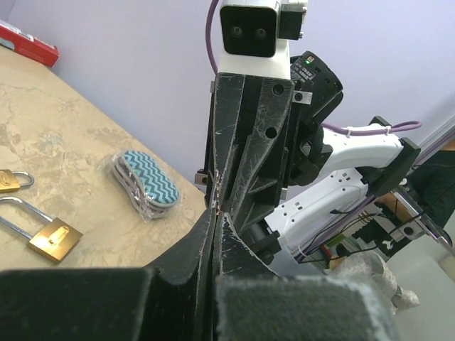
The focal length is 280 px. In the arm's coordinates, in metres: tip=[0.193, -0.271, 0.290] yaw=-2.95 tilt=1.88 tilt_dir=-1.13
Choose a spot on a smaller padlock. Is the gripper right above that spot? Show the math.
Smaller padlock: pixel (10, 184)
Spot straight below the gripper: below the picture
Offset right in the picture ≈ -0.178 m
Offset up in the picture ≈ 0.222 m
Picture right, in the arm's axes = (cos(yaw), sin(yaw)) = (cos(-2.95), sin(-2.95)) = (-0.982, -0.190)
Picture up, in the arm's axes = (-sin(yaw), cos(yaw)) = (0.190, -0.982)
Move = offset right · picture right + offset up · picture up = -0.178 · (-0.982, -0.190) + 0.222 · (0.190, -0.982) = (0.217, -0.184) m
Goal = tip + move = (0.193, -0.271) + (0.217, -0.184) = (0.410, -0.455) m
Length of the move = √(0.217² + (-0.184)²) = 0.285 m
Lined up (within 0.02 m)? 0.285 ≥ 0.02, so no
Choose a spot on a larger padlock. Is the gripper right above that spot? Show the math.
Larger padlock: pixel (57, 238)
Spot straight below the gripper: below the picture
Offset right in the picture ≈ -0.082 m
Offset up in the picture ≈ 0.178 m
Picture right, in the arm's axes = (cos(yaw), sin(yaw)) = (cos(-2.95), sin(-2.95)) = (-0.982, -0.190)
Picture up, in the arm's axes = (-sin(yaw), cos(yaw)) = (0.190, -0.982)
Move = offset right · picture right + offset up · picture up = -0.082 · (-0.982, -0.190) + 0.178 · (0.190, -0.982) = (0.114, -0.159) m
Goal = tip + move = (0.193, -0.271) + (0.114, -0.159) = (0.307, -0.430) m
Length of the move = √(0.114² + (-0.159)²) = 0.196 m
Lined up (within 0.02 m)? 0.196 ≥ 0.02, so no
